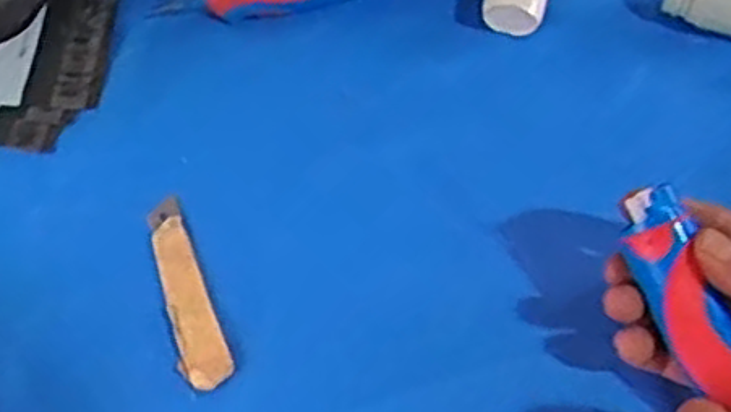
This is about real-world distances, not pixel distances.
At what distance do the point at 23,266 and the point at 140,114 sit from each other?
0.108 metres

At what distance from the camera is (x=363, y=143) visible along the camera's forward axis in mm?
555

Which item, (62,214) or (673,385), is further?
(62,214)

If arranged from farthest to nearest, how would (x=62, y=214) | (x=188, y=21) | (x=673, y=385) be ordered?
(x=188, y=21) > (x=62, y=214) > (x=673, y=385)

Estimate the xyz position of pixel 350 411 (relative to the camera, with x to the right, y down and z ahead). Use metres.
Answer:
(-0.007, 0.103, 0.495)

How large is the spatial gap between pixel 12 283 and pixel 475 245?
0.812ft

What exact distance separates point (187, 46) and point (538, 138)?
21.2cm

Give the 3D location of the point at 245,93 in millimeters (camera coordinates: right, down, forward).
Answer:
(-69, -65, 566)

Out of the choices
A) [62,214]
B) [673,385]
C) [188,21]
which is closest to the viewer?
[673,385]

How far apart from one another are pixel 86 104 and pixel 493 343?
269 millimetres

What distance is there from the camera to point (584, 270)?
1.688 feet

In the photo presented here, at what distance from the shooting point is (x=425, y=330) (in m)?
0.511

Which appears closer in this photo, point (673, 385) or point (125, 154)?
point (673, 385)

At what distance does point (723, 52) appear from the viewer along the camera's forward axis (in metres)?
0.576

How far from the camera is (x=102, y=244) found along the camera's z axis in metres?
0.531

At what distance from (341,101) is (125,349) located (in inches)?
7.16

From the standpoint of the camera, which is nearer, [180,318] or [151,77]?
[180,318]

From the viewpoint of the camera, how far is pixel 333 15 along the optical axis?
0.581 m

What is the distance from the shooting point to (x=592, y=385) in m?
0.490

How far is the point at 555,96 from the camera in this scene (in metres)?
0.559

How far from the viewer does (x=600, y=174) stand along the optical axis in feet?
1.765

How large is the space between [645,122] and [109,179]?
0.300m

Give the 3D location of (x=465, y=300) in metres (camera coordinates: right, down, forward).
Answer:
(0.052, 0.049, 0.514)
